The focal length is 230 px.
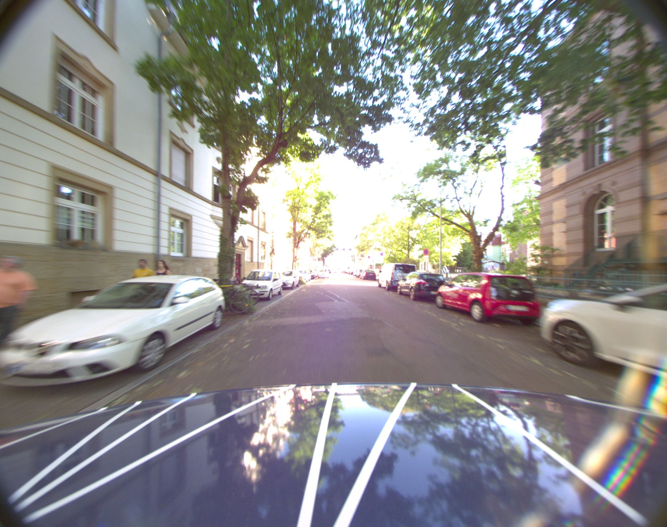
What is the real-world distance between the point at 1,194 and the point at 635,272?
21.2 m

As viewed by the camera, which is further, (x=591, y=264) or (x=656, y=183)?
(x=591, y=264)

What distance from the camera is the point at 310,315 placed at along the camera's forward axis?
8108 mm

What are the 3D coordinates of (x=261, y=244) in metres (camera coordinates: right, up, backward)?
(-6.76, 1.98, -21.70)

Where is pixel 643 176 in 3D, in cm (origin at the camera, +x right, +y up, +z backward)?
(1367, 398, -1037)

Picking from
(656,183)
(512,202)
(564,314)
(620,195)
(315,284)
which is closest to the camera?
(564,314)

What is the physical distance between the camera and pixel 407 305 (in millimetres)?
10674

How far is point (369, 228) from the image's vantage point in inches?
1450

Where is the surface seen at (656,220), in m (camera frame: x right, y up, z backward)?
(13.77, 1.95, -10.02)

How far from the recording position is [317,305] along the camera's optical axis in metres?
10.3

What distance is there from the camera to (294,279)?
1786 centimetres

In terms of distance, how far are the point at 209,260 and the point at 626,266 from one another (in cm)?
1926

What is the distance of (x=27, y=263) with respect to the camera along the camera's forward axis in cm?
516

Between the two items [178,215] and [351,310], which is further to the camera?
[178,215]

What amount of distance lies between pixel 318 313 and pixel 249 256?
41.8 ft

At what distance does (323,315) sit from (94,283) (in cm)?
666

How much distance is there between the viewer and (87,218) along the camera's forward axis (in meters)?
6.74

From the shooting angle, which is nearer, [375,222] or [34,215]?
[34,215]

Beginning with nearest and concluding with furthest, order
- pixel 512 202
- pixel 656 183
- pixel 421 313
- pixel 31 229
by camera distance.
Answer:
pixel 31 229
pixel 421 313
pixel 656 183
pixel 512 202

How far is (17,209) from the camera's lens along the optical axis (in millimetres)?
5004

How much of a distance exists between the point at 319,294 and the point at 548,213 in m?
16.7

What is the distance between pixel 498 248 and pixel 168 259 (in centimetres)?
6699

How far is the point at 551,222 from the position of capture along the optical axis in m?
15.8
